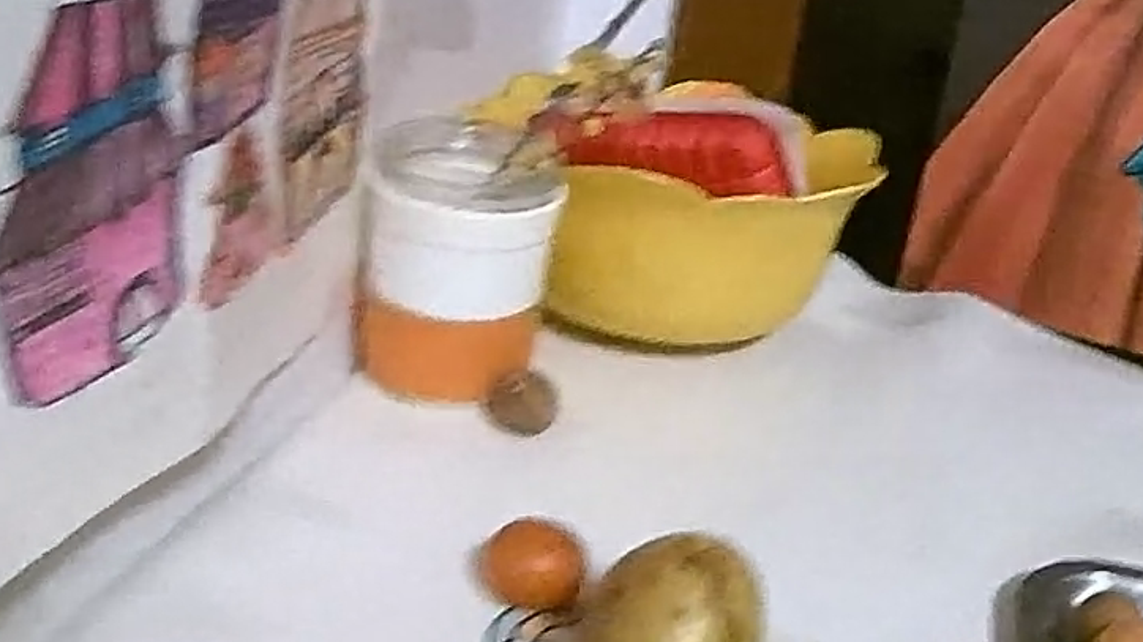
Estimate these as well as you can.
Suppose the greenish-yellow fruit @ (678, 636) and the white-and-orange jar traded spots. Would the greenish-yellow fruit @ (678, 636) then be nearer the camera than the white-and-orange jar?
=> no
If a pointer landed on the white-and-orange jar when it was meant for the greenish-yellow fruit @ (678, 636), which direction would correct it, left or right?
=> right
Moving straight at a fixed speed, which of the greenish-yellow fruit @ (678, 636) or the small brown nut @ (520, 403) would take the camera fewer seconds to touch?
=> the greenish-yellow fruit
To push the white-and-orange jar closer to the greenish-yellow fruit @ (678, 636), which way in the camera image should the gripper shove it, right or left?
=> right
